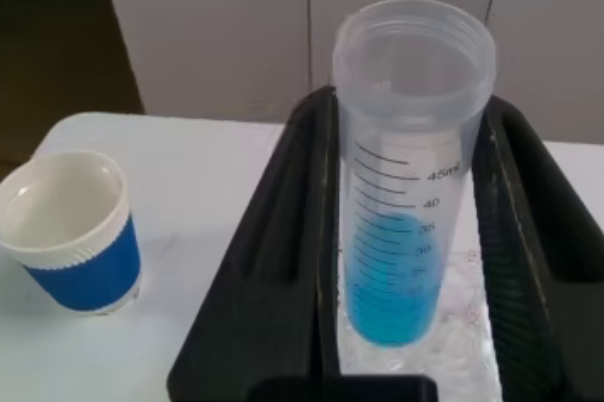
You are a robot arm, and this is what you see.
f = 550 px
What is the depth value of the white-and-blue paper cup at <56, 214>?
Approx. 33.4 cm
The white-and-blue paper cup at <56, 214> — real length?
Approx. 10.7 cm
